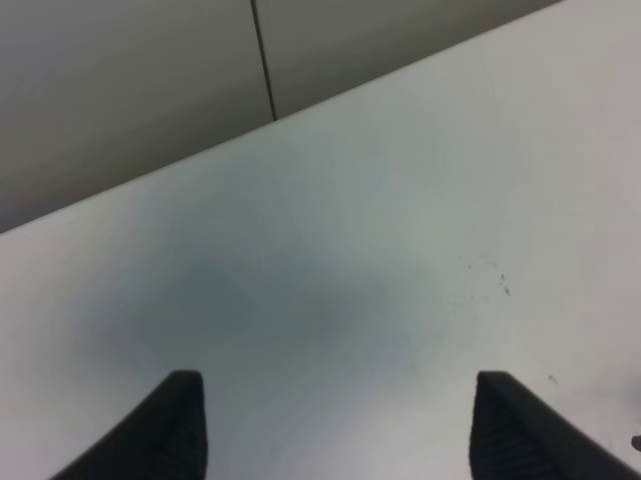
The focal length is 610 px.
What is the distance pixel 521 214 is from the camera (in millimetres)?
290

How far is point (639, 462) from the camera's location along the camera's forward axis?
0.273 meters

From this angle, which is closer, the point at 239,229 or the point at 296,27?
the point at 239,229

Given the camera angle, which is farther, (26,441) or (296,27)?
(296,27)

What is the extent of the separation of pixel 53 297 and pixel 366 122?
16.4 centimetres

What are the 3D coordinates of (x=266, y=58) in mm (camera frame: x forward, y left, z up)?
(436, 38, 128)

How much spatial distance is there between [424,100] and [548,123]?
0.202ft

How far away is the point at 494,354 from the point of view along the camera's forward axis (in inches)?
10.91

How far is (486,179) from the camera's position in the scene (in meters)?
0.292

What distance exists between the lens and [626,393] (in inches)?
10.95

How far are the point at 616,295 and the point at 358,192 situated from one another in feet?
0.424

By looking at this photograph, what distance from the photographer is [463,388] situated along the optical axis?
10.77 inches

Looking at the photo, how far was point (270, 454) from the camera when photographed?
0.264m

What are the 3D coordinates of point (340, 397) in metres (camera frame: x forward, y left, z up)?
(0.269, -0.008, -0.071)

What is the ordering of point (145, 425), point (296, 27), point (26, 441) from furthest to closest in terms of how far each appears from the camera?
point (296, 27) > point (26, 441) > point (145, 425)

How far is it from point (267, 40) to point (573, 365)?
28.2 cm

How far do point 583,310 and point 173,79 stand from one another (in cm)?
29.0

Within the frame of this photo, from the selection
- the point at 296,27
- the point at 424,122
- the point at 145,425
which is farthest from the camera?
the point at 296,27

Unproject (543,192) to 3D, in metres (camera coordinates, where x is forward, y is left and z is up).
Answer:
(0.292, -0.106, 0.022)

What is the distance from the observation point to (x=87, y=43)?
349mm

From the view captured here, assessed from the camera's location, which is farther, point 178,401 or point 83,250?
point 83,250

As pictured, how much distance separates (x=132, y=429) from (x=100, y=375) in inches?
7.33

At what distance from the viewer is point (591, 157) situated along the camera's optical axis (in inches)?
11.71
